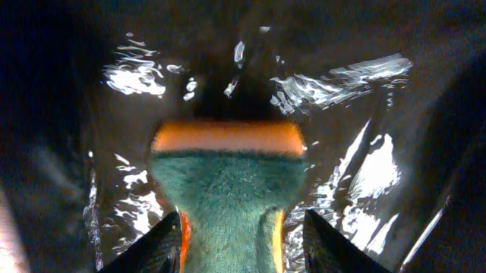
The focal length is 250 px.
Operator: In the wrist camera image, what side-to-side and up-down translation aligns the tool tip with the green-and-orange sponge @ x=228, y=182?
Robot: Jog 0.5 centimetres to the left and 1.8 centimetres up.
